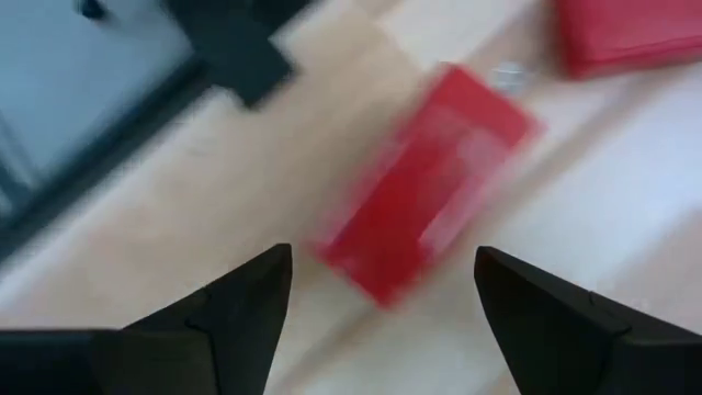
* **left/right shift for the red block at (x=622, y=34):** right: 7 cm
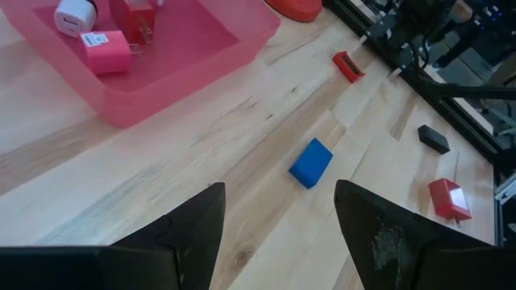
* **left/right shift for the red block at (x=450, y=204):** right: 29 cm
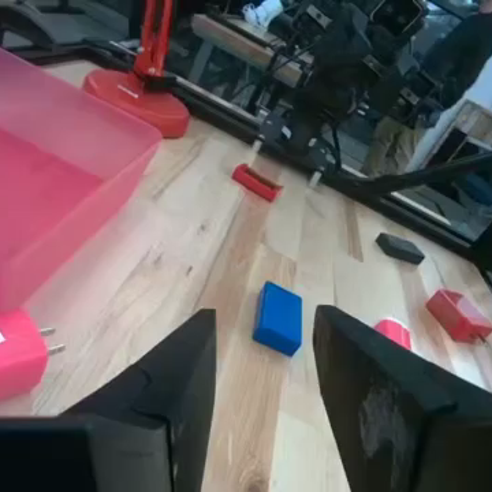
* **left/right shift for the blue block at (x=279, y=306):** right: 3 cm
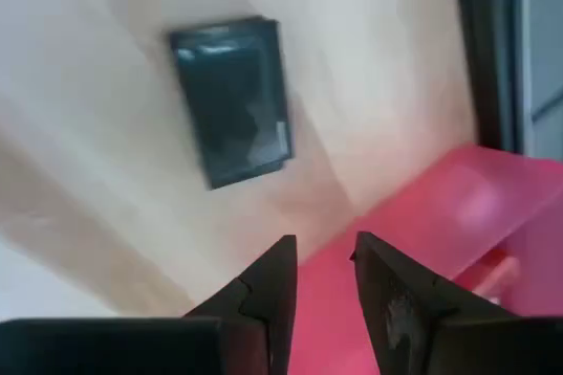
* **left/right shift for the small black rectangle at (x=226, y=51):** left: 4 cm
